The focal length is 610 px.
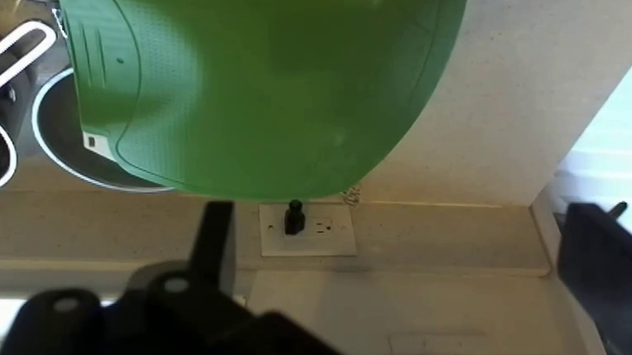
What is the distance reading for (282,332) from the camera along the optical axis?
9.4 cm

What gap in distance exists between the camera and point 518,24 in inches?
24.39

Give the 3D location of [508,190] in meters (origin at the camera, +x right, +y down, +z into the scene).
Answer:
(0.263, 0.018, 0.849)

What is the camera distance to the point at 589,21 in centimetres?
62.3

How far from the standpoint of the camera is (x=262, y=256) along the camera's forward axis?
29.91 inches

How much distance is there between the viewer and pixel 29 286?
2.226 feet

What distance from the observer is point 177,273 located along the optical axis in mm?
116

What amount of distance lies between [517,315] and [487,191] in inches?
6.64

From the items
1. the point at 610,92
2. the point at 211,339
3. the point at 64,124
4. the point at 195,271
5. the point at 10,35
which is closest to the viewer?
the point at 211,339

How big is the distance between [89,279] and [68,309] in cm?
64.0

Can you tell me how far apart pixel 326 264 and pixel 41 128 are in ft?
1.25

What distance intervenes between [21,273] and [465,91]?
1.796ft

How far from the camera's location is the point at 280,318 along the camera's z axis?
9.8 cm

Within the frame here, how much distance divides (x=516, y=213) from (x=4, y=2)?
0.69m

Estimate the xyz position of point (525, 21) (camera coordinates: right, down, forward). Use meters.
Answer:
(0.209, -0.156, 0.616)

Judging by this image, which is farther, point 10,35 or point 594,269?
point 10,35

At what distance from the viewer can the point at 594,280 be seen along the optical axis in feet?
0.48

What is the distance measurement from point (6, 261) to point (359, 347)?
0.42m

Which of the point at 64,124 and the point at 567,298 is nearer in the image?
the point at 64,124

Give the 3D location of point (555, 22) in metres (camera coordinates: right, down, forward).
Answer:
(0.240, -0.156, 0.621)

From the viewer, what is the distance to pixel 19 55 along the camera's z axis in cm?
51.4

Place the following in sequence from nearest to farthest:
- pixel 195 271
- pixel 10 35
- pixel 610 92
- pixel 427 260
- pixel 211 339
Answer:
pixel 211 339 < pixel 195 271 < pixel 10 35 < pixel 610 92 < pixel 427 260

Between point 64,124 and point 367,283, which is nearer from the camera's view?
point 64,124
